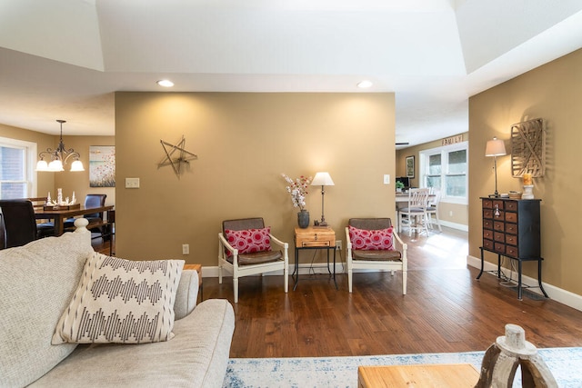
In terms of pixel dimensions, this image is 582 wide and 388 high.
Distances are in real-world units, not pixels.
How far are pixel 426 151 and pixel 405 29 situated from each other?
19.6 feet

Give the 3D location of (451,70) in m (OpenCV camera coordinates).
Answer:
(1.69, -1.30, 2.96)

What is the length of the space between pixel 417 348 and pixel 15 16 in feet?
13.3

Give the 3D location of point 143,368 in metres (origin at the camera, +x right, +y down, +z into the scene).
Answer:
(-0.57, 0.67, 1.08)

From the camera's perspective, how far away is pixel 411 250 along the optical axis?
474cm

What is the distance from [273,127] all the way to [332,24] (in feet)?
4.36

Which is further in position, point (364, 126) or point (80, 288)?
point (364, 126)

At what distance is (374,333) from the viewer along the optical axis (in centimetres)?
216

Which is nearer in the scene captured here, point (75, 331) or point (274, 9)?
point (75, 331)

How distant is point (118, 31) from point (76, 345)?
2.70 m

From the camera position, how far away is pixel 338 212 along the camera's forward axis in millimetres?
3629

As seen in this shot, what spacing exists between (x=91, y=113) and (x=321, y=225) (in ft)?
13.0

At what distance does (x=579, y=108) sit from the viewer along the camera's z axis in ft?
8.30

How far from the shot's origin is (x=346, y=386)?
1.58 metres

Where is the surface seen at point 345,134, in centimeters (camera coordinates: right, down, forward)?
(69, -75, 359)

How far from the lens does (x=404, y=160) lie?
30.8ft

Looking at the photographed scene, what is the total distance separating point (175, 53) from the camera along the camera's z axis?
2773 mm

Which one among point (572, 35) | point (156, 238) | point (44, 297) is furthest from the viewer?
point (156, 238)

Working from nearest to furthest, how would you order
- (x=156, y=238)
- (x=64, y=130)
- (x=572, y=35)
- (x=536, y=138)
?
(x=572, y=35) < (x=536, y=138) < (x=156, y=238) < (x=64, y=130)

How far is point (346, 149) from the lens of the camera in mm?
3594

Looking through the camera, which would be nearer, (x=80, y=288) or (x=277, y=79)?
(x=80, y=288)

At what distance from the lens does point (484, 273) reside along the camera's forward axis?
352 cm

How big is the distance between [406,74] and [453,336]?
248 centimetres
